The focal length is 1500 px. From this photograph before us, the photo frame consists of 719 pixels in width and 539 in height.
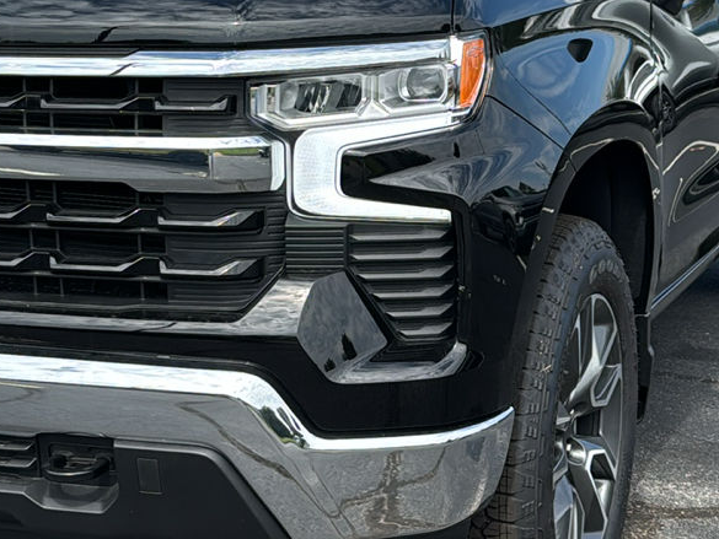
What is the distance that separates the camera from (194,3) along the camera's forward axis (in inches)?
90.4

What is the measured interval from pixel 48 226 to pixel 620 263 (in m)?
1.17

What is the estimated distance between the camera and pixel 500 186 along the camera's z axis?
2.40m

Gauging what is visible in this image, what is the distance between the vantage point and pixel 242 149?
7.40ft

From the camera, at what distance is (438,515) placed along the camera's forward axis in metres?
2.39

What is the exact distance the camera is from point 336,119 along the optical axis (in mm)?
2280

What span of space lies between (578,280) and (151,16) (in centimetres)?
92

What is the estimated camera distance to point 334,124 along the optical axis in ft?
7.47

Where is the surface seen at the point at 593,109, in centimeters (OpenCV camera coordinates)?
(43, -29, 276)

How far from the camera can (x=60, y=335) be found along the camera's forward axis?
7.57ft

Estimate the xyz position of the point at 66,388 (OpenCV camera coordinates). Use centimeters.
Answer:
(-44, 18, 228)

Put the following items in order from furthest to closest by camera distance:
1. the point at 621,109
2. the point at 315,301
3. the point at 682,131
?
1. the point at 682,131
2. the point at 621,109
3. the point at 315,301

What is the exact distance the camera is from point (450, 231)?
7.61ft

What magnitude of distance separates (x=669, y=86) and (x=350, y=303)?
1.34 meters

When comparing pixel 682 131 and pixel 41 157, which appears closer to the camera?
pixel 41 157

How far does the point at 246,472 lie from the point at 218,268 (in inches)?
12.2

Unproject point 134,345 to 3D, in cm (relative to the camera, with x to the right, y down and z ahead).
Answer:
(-34, 12, 229)

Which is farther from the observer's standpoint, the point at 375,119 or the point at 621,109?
the point at 621,109

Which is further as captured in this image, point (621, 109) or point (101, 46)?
point (621, 109)

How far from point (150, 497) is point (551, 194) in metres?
0.84

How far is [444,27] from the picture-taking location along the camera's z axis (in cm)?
233

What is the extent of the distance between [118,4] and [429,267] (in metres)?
0.63

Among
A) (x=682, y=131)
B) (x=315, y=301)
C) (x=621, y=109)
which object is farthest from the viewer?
(x=682, y=131)
